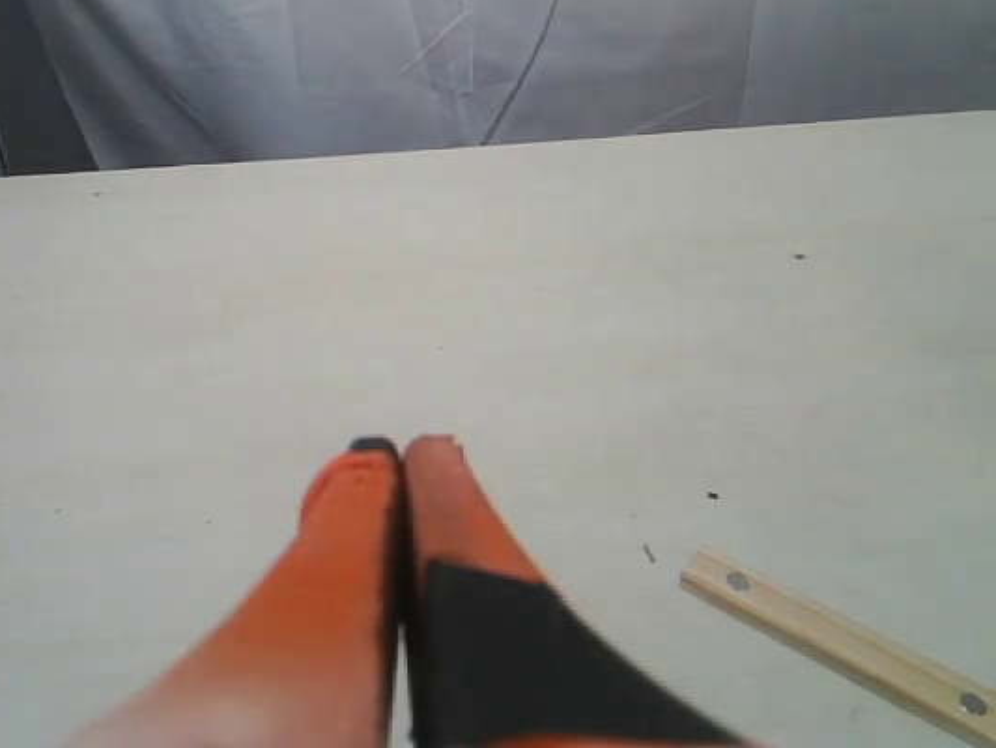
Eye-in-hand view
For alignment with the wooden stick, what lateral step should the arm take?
16.2 cm right
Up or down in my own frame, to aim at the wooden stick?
Down
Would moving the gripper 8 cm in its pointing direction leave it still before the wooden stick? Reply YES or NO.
YES
